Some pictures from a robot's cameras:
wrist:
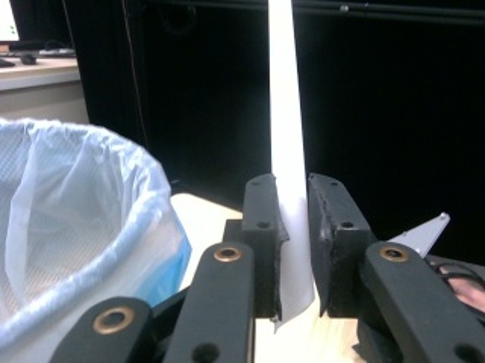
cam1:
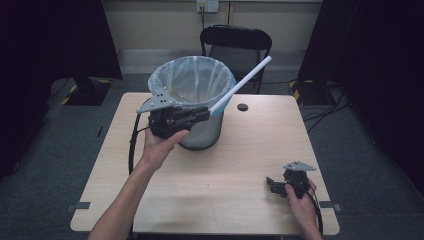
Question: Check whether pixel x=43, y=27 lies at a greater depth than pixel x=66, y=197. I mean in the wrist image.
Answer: Yes.

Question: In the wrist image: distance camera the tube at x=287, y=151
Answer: 12 centimetres.

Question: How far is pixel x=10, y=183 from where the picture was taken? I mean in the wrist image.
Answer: 27 centimetres.

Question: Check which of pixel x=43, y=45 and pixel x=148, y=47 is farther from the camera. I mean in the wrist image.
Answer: Pixel x=43, y=45.

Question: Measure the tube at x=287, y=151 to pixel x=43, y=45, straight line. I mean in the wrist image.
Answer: 204 centimetres.

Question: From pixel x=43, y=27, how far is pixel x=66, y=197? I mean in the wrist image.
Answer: 184 centimetres.

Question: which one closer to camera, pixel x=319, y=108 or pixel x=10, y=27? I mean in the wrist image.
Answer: Pixel x=319, y=108.

